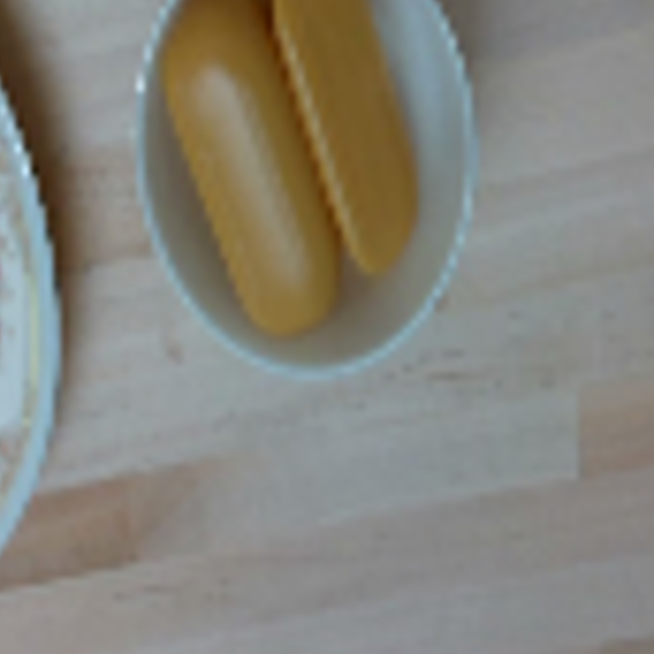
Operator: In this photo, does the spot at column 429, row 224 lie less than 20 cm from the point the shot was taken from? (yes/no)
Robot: No.
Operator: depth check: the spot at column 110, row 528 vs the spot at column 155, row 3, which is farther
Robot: The spot at column 110, row 528.
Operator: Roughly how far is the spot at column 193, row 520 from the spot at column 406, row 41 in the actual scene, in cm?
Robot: 19.2 cm.
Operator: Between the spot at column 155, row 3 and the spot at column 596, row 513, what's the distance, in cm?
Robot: 24.3 cm.
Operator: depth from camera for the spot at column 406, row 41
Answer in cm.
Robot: 31.7 cm.
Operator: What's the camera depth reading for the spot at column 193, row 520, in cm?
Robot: 42.1 cm.
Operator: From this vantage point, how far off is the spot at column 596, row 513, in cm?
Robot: 40.9 cm.
